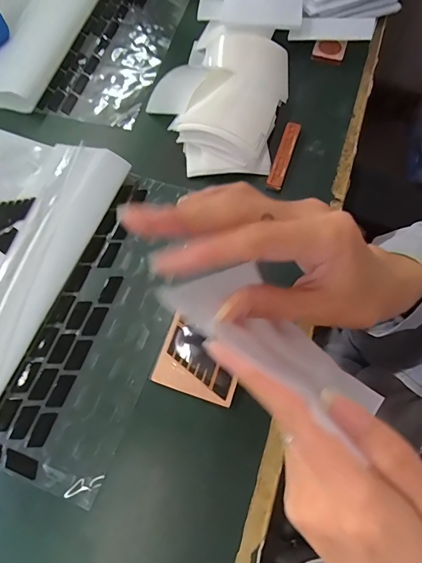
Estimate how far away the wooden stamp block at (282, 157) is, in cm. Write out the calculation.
Edges: (294, 122), (272, 190)
True span ~ 5.9 cm
Apparent span = sqrt((294 - 272)**2 + (190 - 122)**2) = 71 px
Focal length ~ 370 px
Depth = focal length * true span / apparent span = 370 * 5.9 / 71 = 30.7 cm
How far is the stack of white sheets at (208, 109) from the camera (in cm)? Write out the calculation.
Edges: (211, 22), (211, 175)
True span ~ 13.5 cm
Apparent span = 175 - 22 = 153 px
Depth = focal length * true span / apparent span = 370 * 13.5 / 153 = 32.6 cm
